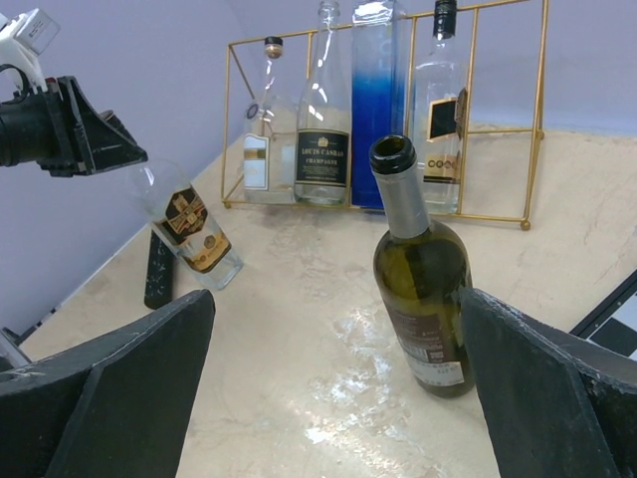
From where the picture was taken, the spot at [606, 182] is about 55 centimeters away.
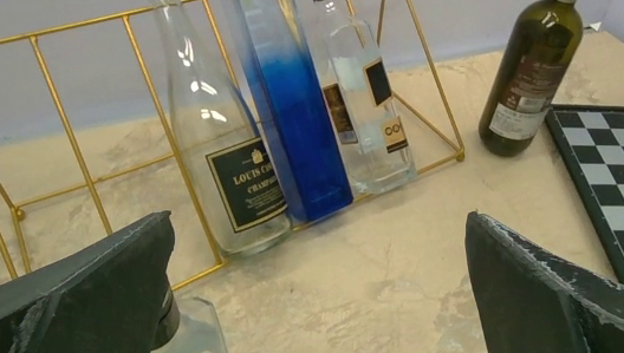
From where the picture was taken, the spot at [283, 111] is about 53 centimeters away.
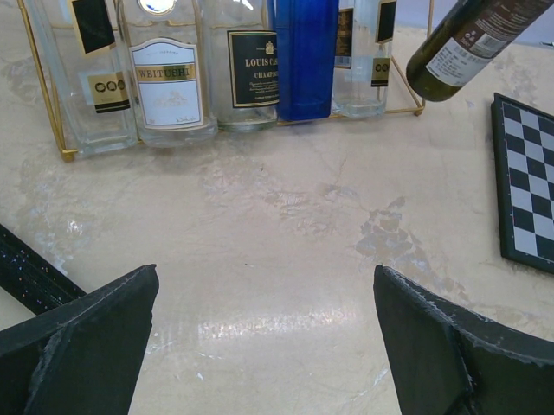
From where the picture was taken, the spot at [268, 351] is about 39 centimeters away.
